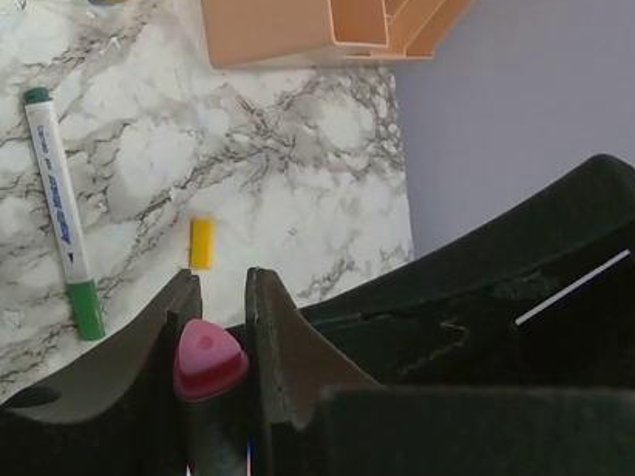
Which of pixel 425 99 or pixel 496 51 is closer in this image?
pixel 496 51

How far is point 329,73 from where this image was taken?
0.53 m

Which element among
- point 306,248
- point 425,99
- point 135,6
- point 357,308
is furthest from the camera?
point 425,99

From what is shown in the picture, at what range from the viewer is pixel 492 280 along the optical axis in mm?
154

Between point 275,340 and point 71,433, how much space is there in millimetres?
56

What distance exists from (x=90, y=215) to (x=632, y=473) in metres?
0.29

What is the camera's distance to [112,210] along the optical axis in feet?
1.01

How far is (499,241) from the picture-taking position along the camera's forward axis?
158 millimetres

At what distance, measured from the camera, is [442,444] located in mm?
34

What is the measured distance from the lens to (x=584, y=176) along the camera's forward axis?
154mm

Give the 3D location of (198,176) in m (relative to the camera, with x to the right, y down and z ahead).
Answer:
(-0.074, -0.038, 0.369)

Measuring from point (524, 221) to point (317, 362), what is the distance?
0.290 feet

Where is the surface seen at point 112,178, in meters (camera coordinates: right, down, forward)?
(-0.108, -0.031, 0.308)

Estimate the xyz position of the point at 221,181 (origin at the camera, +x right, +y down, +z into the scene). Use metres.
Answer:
(-0.063, -0.037, 0.390)

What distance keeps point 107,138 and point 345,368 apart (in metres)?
0.26

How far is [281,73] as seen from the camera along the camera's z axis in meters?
0.46

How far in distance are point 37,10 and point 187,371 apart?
9.11 inches

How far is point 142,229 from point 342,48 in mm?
166

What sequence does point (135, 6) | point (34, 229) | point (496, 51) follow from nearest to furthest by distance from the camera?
point (34, 229), point (135, 6), point (496, 51)

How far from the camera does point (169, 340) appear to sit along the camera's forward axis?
0.10 m

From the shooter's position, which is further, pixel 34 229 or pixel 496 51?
pixel 496 51

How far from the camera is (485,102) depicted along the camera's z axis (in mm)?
648

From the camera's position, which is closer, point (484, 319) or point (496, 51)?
point (484, 319)
